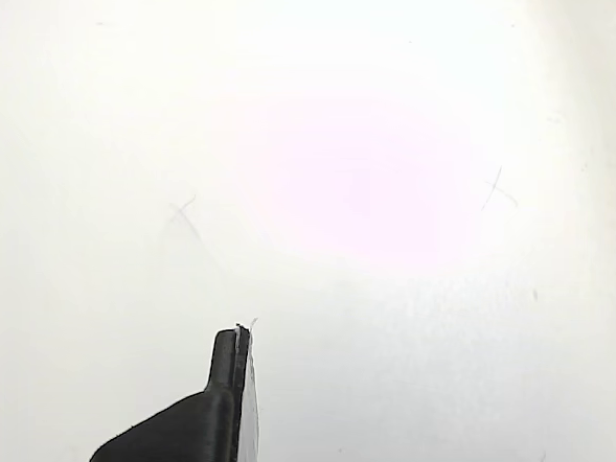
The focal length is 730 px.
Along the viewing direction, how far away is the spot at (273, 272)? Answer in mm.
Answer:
Maybe 224 mm.
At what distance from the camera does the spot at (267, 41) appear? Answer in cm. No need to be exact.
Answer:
Approximately 26 cm.
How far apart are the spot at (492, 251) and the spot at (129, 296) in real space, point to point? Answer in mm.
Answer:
Best guess: 117 mm.
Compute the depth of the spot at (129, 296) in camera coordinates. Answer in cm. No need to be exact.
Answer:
It's about 22 cm away.
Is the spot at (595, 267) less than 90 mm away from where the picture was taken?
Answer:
no
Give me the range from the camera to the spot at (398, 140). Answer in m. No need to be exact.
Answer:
I'd estimate 0.24 m.
